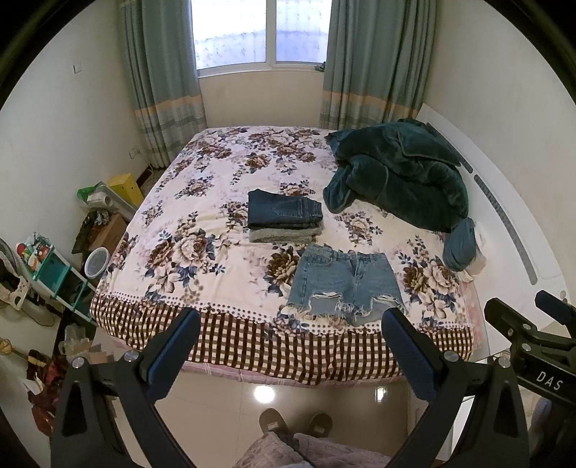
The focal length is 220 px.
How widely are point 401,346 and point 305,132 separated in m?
1.261

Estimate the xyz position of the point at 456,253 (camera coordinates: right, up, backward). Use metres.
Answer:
(0.591, -0.033, -0.614)

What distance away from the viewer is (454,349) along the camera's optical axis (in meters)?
0.452

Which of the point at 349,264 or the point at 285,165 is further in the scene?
the point at 285,165

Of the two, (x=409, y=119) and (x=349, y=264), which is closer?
(x=349, y=264)

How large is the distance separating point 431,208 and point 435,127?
1.916 feet

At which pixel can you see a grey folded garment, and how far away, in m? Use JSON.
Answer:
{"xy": [284, 235], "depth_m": 0.656}

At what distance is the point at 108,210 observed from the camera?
96.0 cm

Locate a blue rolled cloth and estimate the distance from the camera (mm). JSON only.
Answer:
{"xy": [459, 245], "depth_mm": 608}

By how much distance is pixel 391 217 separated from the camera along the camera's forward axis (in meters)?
0.766

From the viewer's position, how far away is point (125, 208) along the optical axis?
1068 mm

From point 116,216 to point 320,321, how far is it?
1.242 meters

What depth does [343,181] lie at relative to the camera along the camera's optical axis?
77.9 centimetres

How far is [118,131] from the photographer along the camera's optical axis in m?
1.039

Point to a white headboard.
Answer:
[504,216]

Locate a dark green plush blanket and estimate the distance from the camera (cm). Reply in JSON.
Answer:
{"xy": [400, 173], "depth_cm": 70.7}

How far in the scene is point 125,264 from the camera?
0.603 meters

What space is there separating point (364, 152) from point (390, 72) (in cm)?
75.6

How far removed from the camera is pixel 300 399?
26.40 inches

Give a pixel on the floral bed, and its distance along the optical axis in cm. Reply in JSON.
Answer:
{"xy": [202, 252], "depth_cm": 64.1}

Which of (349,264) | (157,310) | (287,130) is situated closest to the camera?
(157,310)

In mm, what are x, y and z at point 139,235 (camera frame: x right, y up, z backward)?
(-557, 33, -684)
